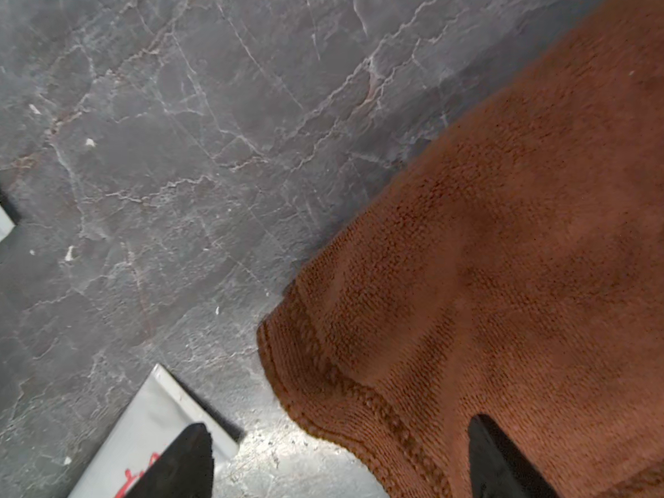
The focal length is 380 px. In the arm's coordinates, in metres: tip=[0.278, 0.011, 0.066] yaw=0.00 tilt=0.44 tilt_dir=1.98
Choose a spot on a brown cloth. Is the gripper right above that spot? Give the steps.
Brown cloth: at (625, 263)
Where the gripper would land: (354, 408)
Error right in the picture ≈ 0.082 m
Error up in the picture ≈ 0.044 m
Picture right, in the arm's axes = (cos(yaw), sin(yaw)) = (cos(0.00), sin(0.00)) = (1.000, 0.000)
Picture up, in the arm's axes = (-sin(yaw), cos(yaw)) = (0.000, 1.000)
Move = error right × picture right + error up × picture up = 0.082 × (1.000, 0.000) + 0.044 × (0.000, 1.000) = (0.082, 0.044) m
New position = tip + move = (0.278, 0.011) + (0.082, 0.044) = (0.360, 0.055) m
Distance to move = √(0.082² + 0.044²) = 0.093 m
Lined up (within 0.02 m)? 0.093 ≥ 0.02, so no
